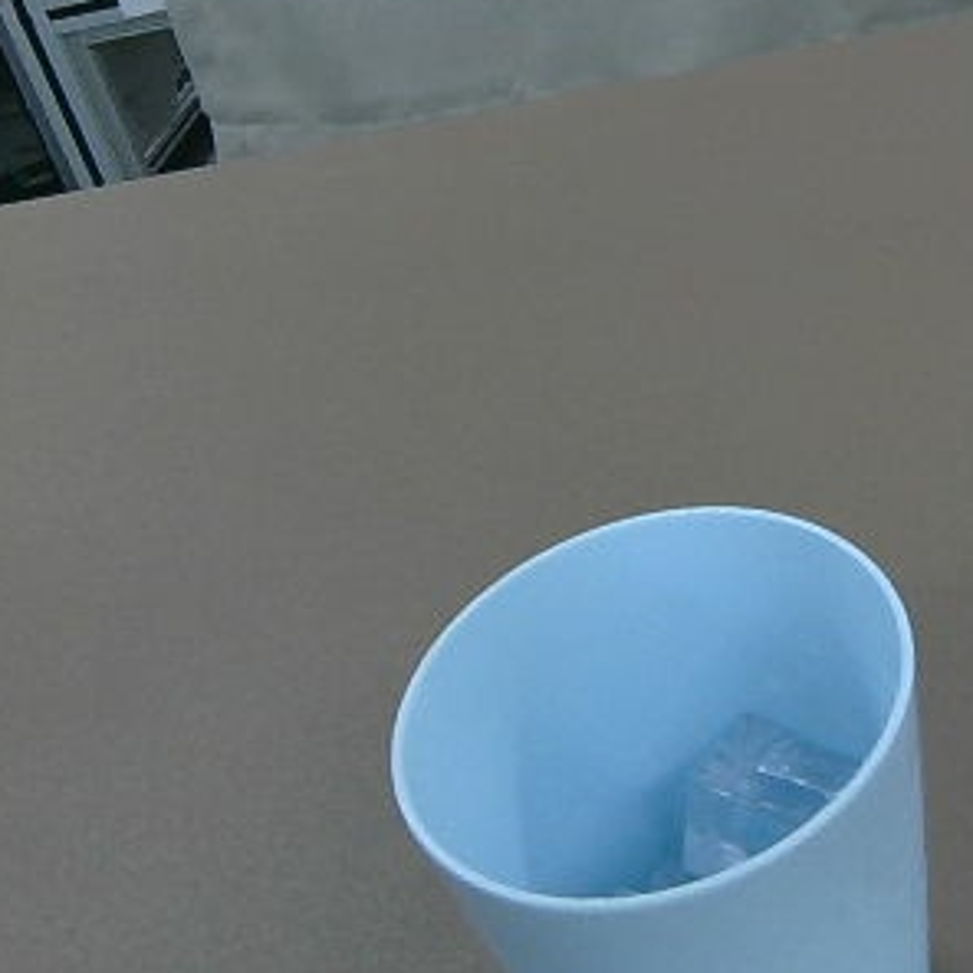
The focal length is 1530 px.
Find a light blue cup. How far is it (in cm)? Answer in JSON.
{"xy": [567, 701], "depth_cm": 25.5}
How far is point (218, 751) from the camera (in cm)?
34.5
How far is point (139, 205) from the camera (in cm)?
63.9
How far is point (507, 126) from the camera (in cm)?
62.9
